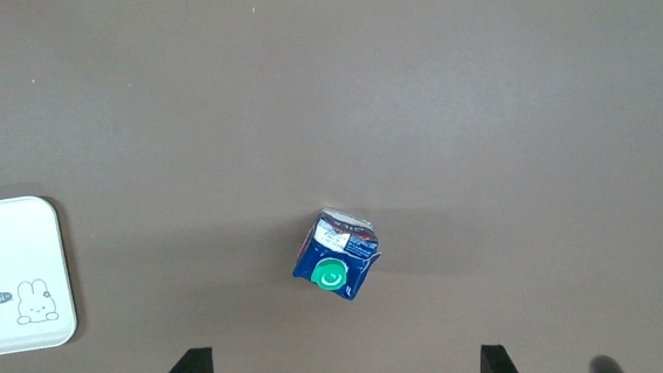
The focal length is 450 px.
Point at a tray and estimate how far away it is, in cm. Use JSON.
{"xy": [29, 281], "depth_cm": 64.8}
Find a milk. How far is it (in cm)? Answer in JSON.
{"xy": [336, 269], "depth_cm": 44.9}
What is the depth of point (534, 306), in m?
0.67
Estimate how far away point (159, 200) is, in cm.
64.7
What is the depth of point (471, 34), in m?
0.64
